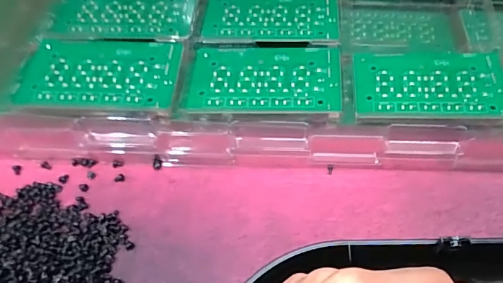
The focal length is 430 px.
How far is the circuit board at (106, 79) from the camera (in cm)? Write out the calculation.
Edge pixels: (20, 71), (178, 74)
Physical size: about 11.2 cm
Apparent size = sqrt((178 - 20)^2 + (74 - 71)^2) = 158 px
Depth = focal length * physical size / apparent size = 430 * 11.2 / 158 = 30.5 cm
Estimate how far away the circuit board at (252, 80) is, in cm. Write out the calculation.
Edge pixels: (189, 80), (341, 80)
Physical size: about 10.9 cm
Apparent size = 341 - 189 = 152 px
Depth = focal length * physical size / apparent size = 430 * 10.9 / 152 = 30.8 cm
